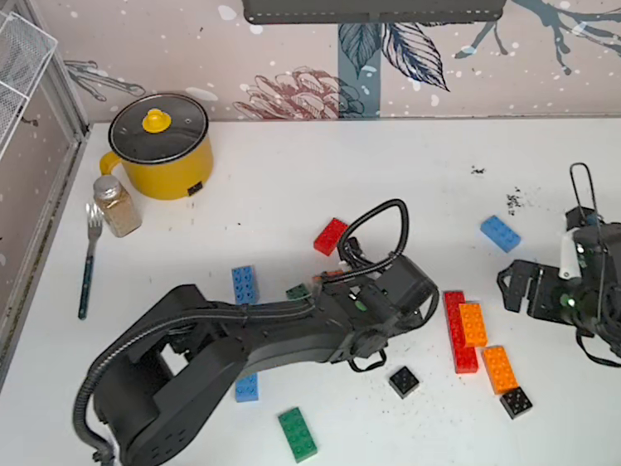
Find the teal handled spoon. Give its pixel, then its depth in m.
(94, 217), 1.075 m
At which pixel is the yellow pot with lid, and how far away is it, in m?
(160, 153), 1.017 m
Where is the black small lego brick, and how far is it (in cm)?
(403, 379), 87.0 cm
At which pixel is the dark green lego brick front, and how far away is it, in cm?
(302, 444), 82.2 cm
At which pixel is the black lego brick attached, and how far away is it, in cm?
(516, 401), 85.1 cm
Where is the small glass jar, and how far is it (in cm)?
(120, 212), 101.6 cm
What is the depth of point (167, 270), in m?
1.017
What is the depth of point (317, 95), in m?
1.237
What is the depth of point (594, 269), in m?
0.643
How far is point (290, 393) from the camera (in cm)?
88.1
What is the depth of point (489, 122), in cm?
124.8
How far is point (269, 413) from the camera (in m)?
0.860
